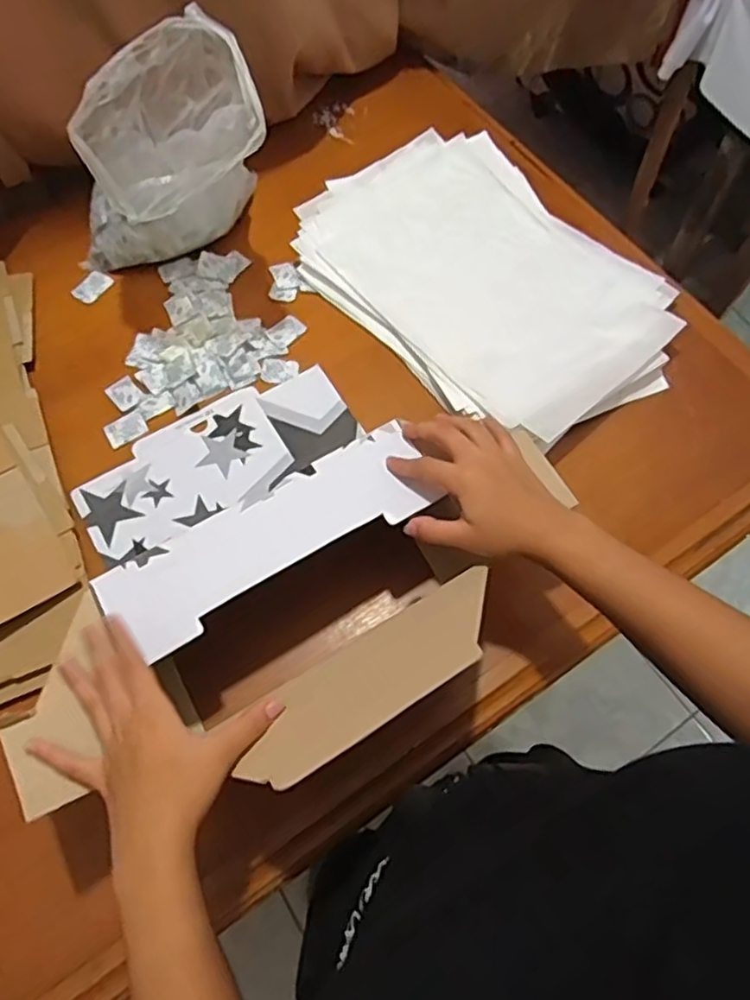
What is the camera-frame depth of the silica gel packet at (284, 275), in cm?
76.0
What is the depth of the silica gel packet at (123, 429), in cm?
68.2
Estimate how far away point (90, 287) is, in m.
0.76
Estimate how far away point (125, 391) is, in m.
0.70
